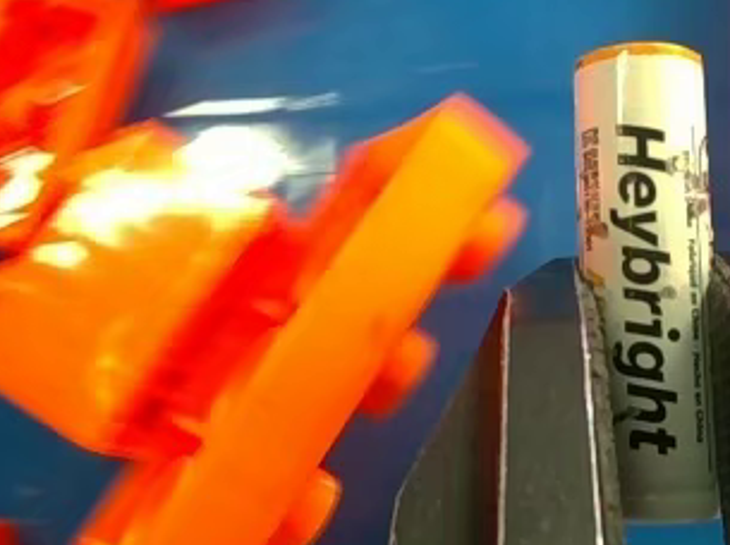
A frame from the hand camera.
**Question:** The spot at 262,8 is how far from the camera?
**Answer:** 12.8 centimeters

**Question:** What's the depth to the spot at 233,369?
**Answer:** 10.2 centimeters

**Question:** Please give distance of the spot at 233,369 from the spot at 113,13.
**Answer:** 4.9 centimeters

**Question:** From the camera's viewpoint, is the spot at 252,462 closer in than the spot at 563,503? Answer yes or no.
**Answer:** no

